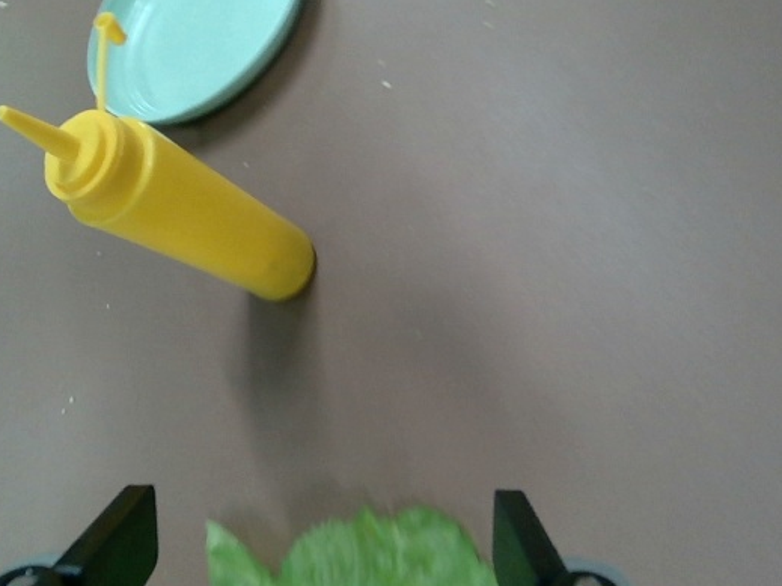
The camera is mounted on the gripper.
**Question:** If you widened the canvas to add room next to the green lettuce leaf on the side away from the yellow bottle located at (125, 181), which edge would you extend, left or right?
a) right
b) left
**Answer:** a)

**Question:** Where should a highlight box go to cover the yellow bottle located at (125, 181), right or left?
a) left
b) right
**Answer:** a)

